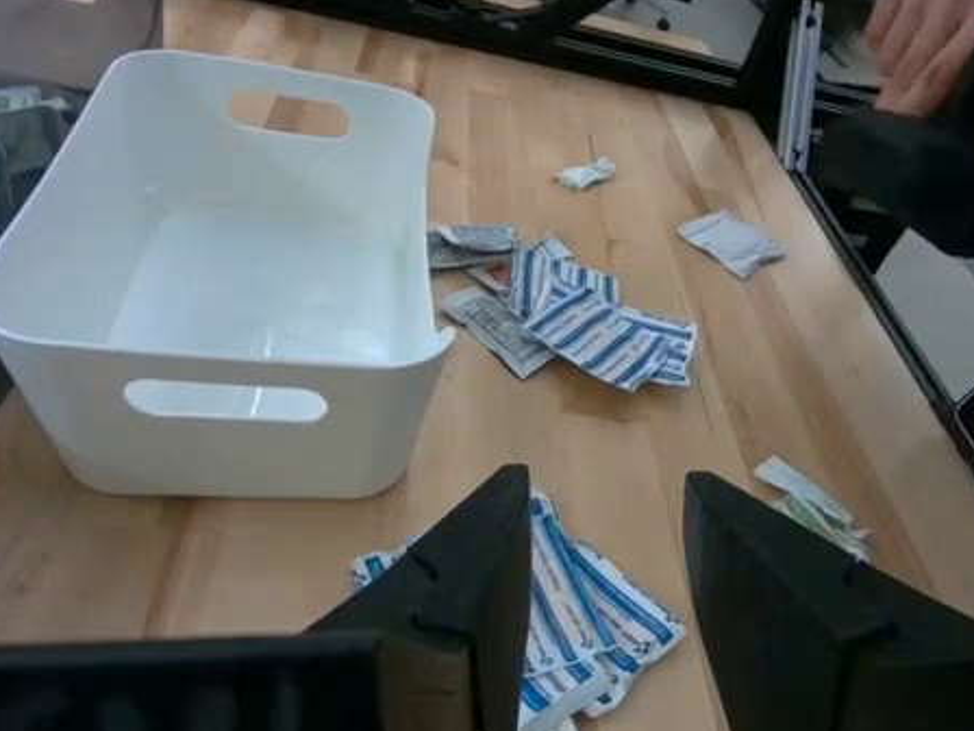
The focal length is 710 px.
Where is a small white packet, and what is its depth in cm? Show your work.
Position in the image: (716, 231)
Edge pixels: (699, 219), (764, 263)
Apparent size = sqrt((764 - 699)^2 + (263 - 219)^2) = 78 px
Real size: about 5.6 cm
Distance from the camera = focal length * real size / apparent size = 710 * 5.6 / 78 = 51.0 cm
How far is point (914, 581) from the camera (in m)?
0.313
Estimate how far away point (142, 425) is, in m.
0.219
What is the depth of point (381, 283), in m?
0.358
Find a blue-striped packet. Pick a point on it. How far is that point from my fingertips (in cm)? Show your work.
Where the fingertips would meet: pixel (616, 499), depth: about 11.0 cm
Blue-striped packet: pixel (605, 344), depth: about 36.0 cm
Ahead = object depth - fingertip depth = 36.0 - 11.0 = 25.0 cm
Right of the fingertips: about 1.7 cm
Down from the fingertips: about -3.5 cm
Total distance = sqrt(ahead^2 + right^2 + down^2) = sqrt(25.0^2 + 1.7^2 + (-3.5)^2) = 25.3 cm
